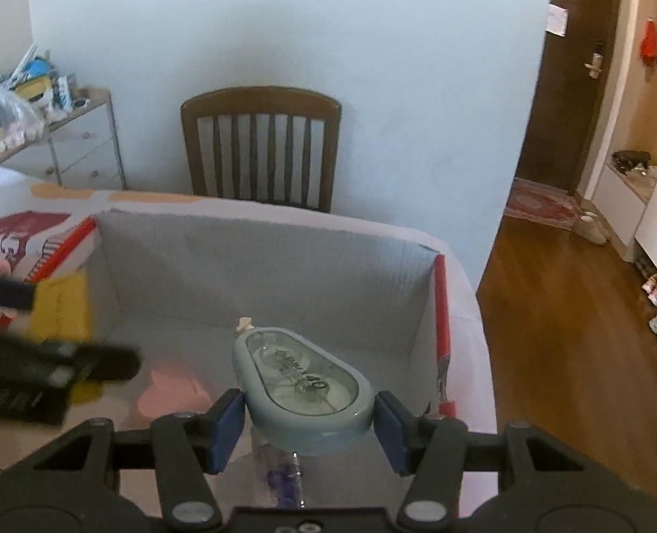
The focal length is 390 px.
Calculate the distance from the point at (x=619, y=463) to the point at (x=540, y=346). [meters] Digits only. Answer: 0.59
depth from camera for the point at (x=101, y=55)
[meters] Digits only. Answer: 1.02
i need the depth for the point at (x=127, y=18)
[meters] Digits only. Answer: 0.94
